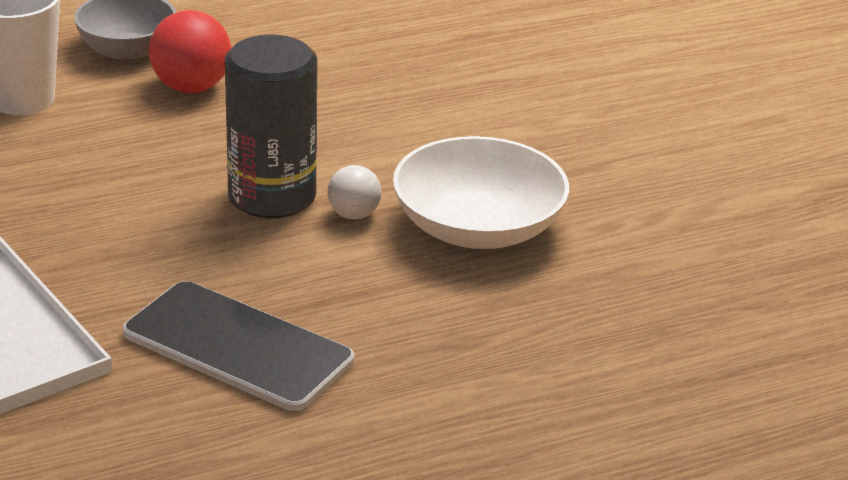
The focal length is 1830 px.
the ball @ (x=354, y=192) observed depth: 1.3 meters
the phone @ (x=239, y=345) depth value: 1.2 meters
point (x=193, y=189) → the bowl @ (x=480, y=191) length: 0.2 meters
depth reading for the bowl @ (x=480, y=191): 1.4 meters
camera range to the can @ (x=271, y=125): 1.3 meters
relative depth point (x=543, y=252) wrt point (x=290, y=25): -0.3 meters
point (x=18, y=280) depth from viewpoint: 1.3 meters
